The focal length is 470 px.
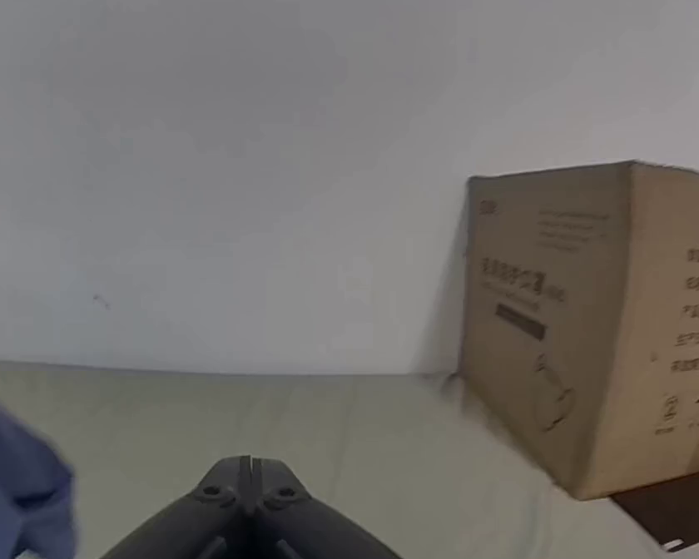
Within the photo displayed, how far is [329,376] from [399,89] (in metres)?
0.721

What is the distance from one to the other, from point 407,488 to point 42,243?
1.022 meters

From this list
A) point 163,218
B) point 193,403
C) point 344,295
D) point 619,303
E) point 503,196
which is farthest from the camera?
point 344,295

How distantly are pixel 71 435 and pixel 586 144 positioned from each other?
141.3 centimetres

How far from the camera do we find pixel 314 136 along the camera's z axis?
43.15 inches

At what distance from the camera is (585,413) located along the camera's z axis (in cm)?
66.6

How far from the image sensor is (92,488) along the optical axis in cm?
57.1

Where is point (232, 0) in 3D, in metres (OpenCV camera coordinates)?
(-0.259, -0.689, 1.007)

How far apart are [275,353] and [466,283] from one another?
1.696 feet

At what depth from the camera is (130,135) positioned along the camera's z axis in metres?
1.024

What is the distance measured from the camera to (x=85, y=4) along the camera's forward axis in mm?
944

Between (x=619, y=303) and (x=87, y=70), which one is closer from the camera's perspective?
(x=619, y=303)

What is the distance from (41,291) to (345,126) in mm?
888

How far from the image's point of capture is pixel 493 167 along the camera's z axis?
1.176m

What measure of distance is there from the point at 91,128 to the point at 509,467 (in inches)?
45.97

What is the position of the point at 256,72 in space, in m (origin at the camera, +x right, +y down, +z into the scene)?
(-0.207, -0.497, 1.049)

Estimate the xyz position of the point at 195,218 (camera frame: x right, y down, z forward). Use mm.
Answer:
(-367, -147, 1083)

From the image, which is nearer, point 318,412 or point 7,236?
point 318,412

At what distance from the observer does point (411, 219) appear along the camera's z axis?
3.821 ft

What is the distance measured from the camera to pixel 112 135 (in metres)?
1.016

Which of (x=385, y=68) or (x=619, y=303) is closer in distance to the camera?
(x=619, y=303)

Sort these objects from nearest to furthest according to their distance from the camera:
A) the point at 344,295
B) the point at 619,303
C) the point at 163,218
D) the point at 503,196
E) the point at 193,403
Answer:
the point at 619,303 → the point at 193,403 → the point at 503,196 → the point at 163,218 → the point at 344,295

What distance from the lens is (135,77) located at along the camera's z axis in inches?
39.47
